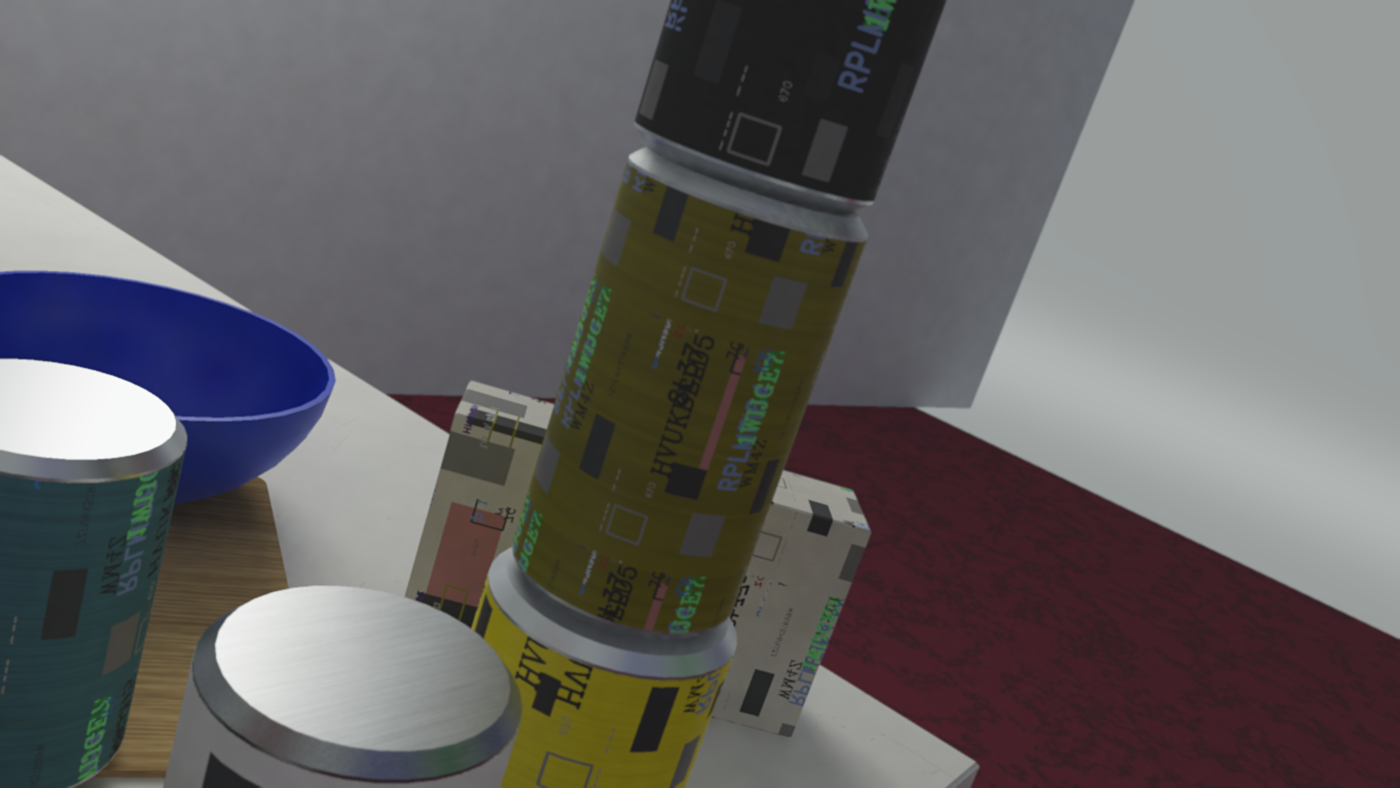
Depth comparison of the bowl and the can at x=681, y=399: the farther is the bowl.
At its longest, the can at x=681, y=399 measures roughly 0.120 metres.
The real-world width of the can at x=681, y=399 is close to 0.063 metres.
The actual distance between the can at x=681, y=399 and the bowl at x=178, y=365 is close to 0.398 metres.
